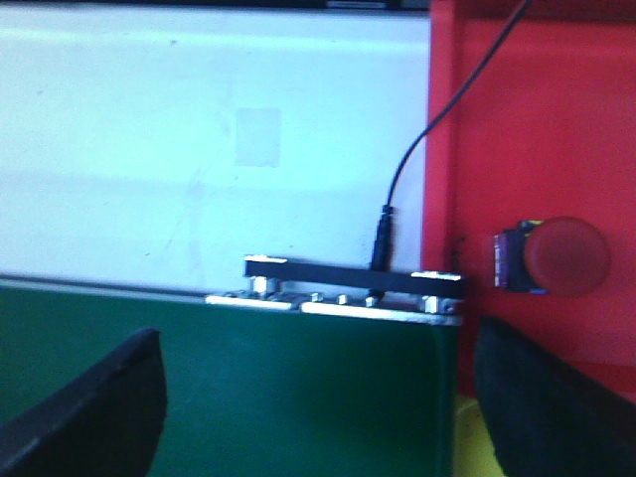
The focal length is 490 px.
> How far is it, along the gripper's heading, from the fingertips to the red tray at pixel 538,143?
21.5 centimeters
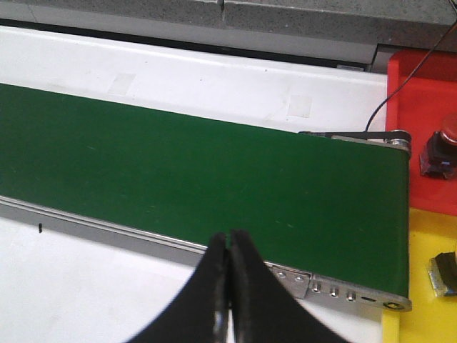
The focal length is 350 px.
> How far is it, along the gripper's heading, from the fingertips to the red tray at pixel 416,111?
36.8 centimeters
